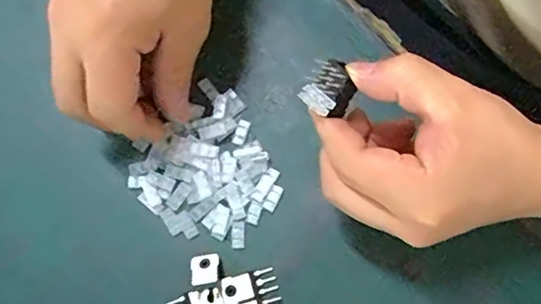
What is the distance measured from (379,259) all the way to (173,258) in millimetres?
119

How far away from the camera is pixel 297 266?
30.5cm

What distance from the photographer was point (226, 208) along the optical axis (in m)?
0.317

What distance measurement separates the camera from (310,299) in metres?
0.297

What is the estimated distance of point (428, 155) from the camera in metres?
0.236

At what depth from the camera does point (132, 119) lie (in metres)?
0.299

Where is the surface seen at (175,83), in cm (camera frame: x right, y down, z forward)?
(-5.1, -3.8, 31.3)

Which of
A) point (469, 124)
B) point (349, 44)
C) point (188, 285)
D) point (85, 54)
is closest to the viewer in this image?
point (469, 124)

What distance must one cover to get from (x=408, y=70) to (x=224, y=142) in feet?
0.420

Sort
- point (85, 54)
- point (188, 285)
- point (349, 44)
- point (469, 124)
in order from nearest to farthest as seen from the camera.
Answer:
1. point (469, 124)
2. point (85, 54)
3. point (188, 285)
4. point (349, 44)

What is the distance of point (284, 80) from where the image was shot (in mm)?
339

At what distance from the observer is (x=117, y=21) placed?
271mm

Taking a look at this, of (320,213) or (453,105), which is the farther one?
(320,213)

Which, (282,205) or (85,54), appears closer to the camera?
(85,54)

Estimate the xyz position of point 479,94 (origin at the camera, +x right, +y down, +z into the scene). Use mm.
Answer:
(101, -28, 247)

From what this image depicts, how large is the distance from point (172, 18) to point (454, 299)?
217 mm

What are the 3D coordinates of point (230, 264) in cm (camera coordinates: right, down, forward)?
(-2.2, 6.4, 30.8)

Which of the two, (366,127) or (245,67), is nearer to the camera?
(366,127)

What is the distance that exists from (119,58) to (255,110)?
0.286 ft

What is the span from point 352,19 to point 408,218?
16.1cm

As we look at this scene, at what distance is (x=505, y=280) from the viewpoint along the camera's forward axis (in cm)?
28.9

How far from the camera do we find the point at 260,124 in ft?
1.088

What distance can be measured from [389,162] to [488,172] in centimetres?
4.8
